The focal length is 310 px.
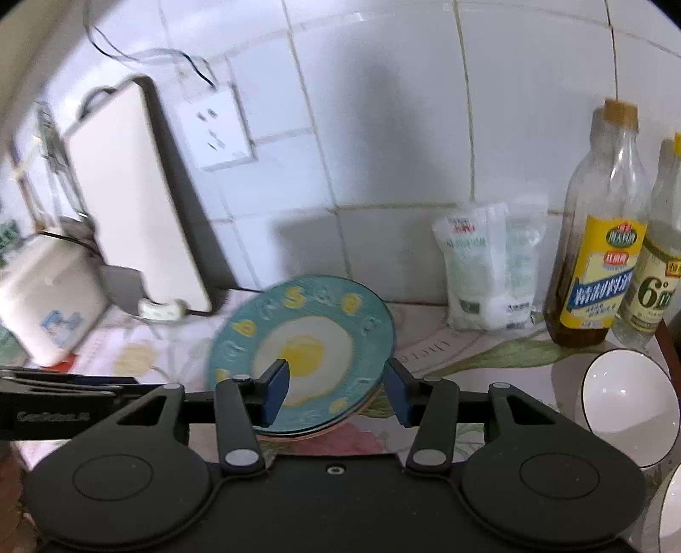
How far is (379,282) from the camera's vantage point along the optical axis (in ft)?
1.31

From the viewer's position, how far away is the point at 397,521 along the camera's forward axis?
0.135ft

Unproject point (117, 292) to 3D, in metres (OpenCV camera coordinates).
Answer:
(-0.426, -0.003, 0.517)

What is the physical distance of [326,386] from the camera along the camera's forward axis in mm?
296

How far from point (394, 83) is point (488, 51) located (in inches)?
3.66

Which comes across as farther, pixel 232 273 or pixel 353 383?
pixel 232 273

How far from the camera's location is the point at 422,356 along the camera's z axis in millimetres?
328

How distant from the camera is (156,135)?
31.6 cm

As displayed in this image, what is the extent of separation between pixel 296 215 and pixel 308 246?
0.148ft

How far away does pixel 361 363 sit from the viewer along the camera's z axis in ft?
1.00

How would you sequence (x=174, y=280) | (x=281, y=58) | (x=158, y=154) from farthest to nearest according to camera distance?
(x=174, y=280) > (x=158, y=154) > (x=281, y=58)

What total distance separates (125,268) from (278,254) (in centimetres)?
30.9

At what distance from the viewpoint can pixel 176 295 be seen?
1.519 feet

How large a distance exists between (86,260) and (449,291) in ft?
2.13

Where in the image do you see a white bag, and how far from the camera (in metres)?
(490,268), 0.285 metres

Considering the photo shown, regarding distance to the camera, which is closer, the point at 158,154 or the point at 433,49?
the point at 433,49

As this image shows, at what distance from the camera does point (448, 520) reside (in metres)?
0.04

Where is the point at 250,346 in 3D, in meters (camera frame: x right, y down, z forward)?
(-0.096, 0.061, 0.355)

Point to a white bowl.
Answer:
(626, 404)
